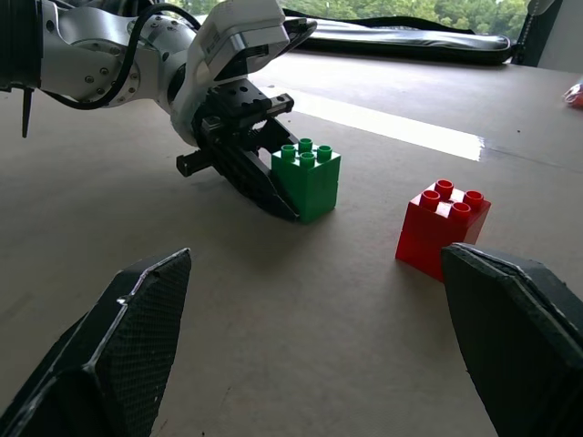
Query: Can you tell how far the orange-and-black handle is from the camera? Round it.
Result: No orange-and-black handle visible
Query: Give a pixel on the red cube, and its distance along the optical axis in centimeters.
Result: x=442, y=228, 18 cm
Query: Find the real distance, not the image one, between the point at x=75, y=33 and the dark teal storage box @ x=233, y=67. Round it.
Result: Can't see any dark teal storage box
